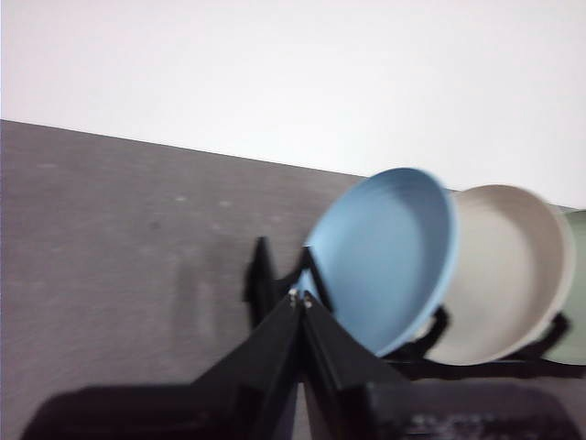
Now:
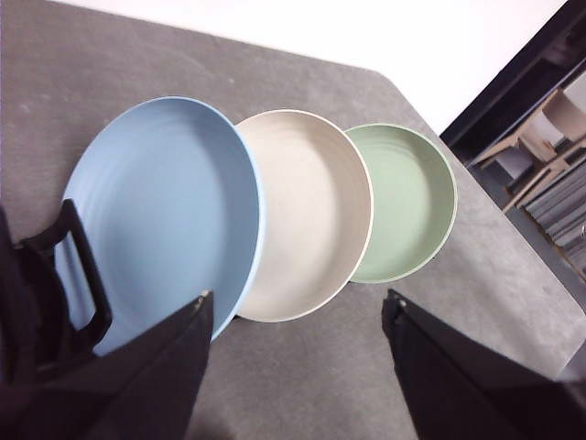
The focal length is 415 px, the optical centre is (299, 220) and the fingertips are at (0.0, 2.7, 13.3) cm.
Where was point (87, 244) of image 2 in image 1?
[321, 273]
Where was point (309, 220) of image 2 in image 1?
[504, 276]
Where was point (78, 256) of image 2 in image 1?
[314, 282]
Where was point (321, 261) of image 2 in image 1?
[517, 313]
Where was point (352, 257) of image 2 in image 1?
[545, 304]
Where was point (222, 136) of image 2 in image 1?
[427, 193]
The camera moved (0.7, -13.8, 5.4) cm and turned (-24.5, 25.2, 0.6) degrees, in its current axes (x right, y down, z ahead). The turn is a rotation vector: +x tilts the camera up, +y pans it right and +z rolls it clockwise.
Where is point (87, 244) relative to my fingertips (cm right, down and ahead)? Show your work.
In image 1: (321, 273)
Lens distortion: small
Corrected for the turn = (321, 273) rotated by (24.5, -25.2, -0.6) degrees = (123, 86)
Parallax in y = 86 − 244 = -158 px
Pixels from centre = 86 − 220 = -134 px
Depth = (focal length × move down − pixels from centre × move ahead) ÷ parallax = (415 × (-13.8) − (-134) × 5.4) ÷ (-158) = (-5727 − (-723.6)) ÷ (-158) = -5003.4 ÷ (-158) = 31.7 cm
Right of the camera = (x − centre x) × depth ÷ focal length = (87 − 299) × 31.7 ÷ 415 = -16.2 cm
Down from the camera = (y − centre y) × depth ÷ focal length = (244 − 220) × 31.7 ÷ 415 = 1.8 cm
From the fingertips = (right, down, depth) − fingertips = (-16.2, 1.8, 31.7) − (0.0, 2.7, 13.3) = (-16.2, -0.9, 18.4) cm
Between the fingers? no
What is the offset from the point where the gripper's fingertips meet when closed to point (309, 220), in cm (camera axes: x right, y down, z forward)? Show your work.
In image 1: (504, 276)
Lens distortion: small
Corrected for the turn = (504, 276) rotated by (24.5, -25.2, -0.6) degrees = (307, 94)
Parallax in y = 94 − 220 = -126 px
Pixels from centre = 94 − 220 = -126 px
Depth = (focal length × move down − pixels from centre × move ahead) ÷ parallax = (415 × (-13.8) − (-126) × 5.4) ÷ (-126) = (-5727 − (-680.4)) ÷ (-126) = -5046.6 ÷ (-126) = 40.1 cm
Right of the camera = (x − centre x) × depth ÷ focal length = (309 − 299) × 40.1 ÷ 415 = 1.0 cm
Down from the camera = (y − centre y) × depth ÷ focal length = (220 − 220) × 40.1 ÷ 415 = 0.0 cm
From the fingertips = (right, down, depth) − fingertips = (1.0, 0.0, 40.1) − (0.0, 2.7, 13.3) = (1.0, -2.7, 26.8) cm
Between the fingers? no
